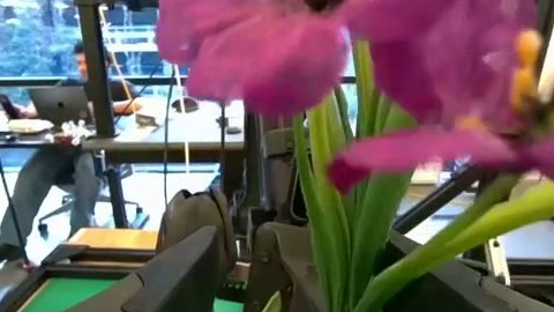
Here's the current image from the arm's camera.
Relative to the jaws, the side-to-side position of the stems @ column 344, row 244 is 13 mm right.
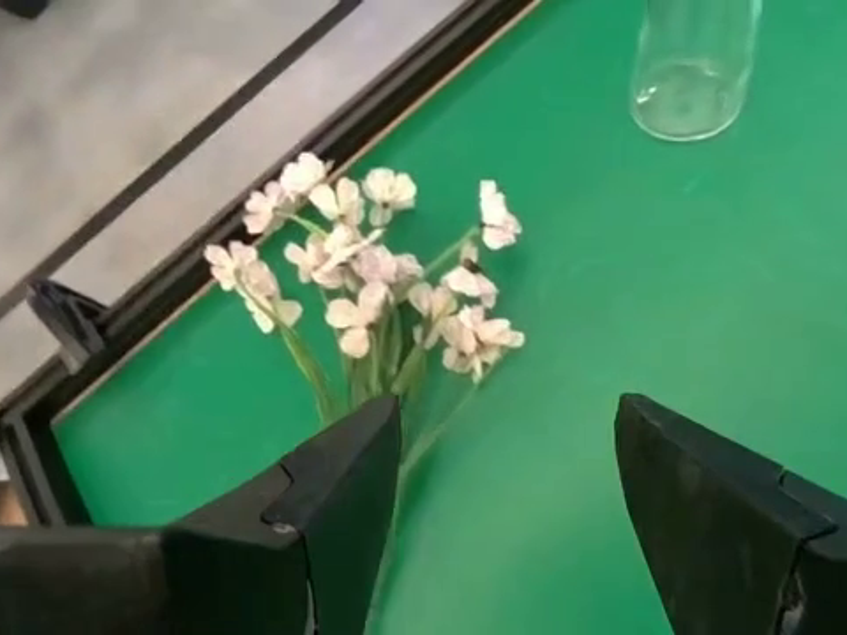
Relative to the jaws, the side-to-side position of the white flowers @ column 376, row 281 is 44 mm left.
